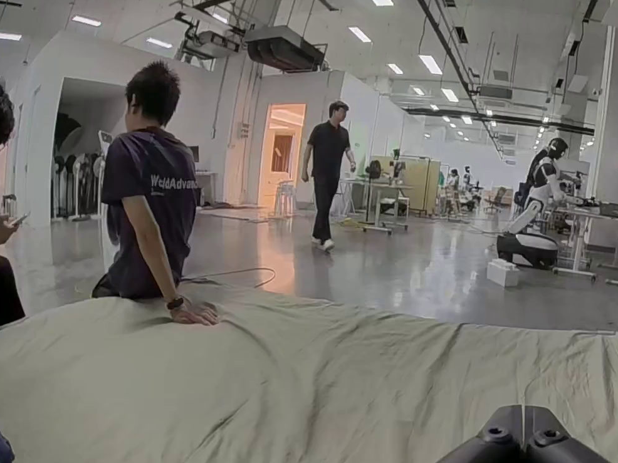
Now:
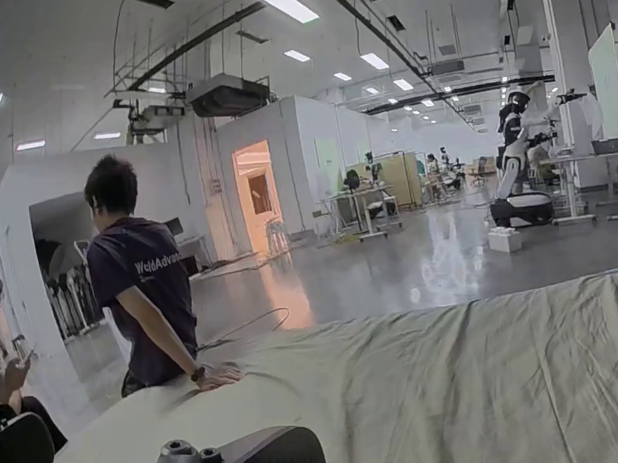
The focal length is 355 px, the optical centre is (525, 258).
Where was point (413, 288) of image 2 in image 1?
[398, 292]
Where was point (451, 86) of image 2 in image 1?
[494, 110]
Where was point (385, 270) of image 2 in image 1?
[377, 265]
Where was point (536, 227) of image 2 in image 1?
[536, 269]
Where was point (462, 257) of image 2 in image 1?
[454, 277]
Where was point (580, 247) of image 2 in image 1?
[573, 300]
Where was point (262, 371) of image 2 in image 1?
[240, 324]
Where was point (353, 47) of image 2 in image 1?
[414, 44]
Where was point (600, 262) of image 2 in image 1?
[590, 321]
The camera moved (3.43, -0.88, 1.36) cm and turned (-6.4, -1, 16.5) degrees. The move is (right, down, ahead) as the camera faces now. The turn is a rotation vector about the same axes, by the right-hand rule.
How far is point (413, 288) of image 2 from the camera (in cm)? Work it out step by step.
Match in image 1: (398, 292)
Lens distortion: small
Corrected for the turn = (398, 292) rotated by (6.4, 1, -16.5) degrees = (415, 286)
Disparity in x = 415 - 413 = 2 px, too small to triangulate
Depth ≈ 272.5 cm
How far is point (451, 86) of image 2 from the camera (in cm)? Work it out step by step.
Match in image 1: (494, 110)
Lens distortion: too large to triangulate
Depth ≈ 674.6 cm
